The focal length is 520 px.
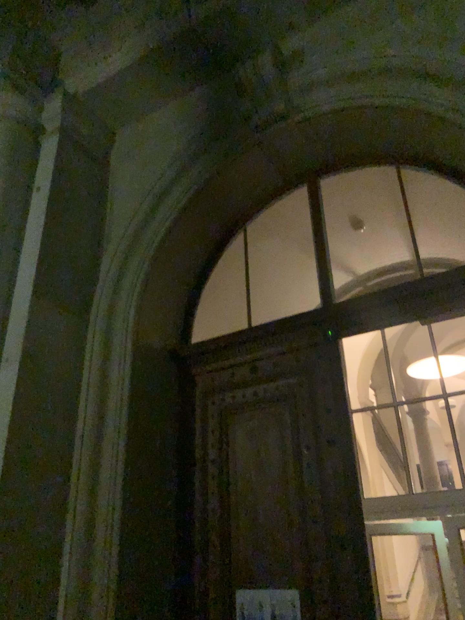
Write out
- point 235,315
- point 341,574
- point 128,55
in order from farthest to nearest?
1. point 235,315
2. point 128,55
3. point 341,574

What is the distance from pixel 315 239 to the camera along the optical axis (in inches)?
149

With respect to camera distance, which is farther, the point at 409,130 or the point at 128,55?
the point at 128,55

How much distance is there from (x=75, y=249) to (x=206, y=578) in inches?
96.8

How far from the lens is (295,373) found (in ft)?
11.4

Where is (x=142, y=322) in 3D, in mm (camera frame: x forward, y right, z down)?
(3785, -645, 135)

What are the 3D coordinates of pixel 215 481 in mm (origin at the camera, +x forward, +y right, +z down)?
(3516, -108, 1207)

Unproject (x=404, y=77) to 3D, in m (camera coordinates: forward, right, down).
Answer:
(3.13, 1.04, -1.36)

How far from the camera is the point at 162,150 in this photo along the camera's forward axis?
419 centimetres

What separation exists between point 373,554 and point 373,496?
29 centimetres

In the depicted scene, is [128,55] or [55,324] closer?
[55,324]

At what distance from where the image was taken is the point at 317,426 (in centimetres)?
325

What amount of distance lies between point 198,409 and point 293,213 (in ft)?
6.48

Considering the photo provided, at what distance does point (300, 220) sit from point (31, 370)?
2633mm

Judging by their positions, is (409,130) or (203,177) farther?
(203,177)

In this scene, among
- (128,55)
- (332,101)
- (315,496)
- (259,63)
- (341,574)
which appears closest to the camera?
(341,574)

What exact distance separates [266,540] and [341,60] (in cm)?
310

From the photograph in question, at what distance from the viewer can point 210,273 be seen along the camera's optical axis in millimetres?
4652

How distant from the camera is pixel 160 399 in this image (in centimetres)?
376

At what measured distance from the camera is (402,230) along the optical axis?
478 cm

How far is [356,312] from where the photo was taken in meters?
3.29

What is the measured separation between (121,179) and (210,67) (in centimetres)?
113

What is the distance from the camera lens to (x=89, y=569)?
2965 mm
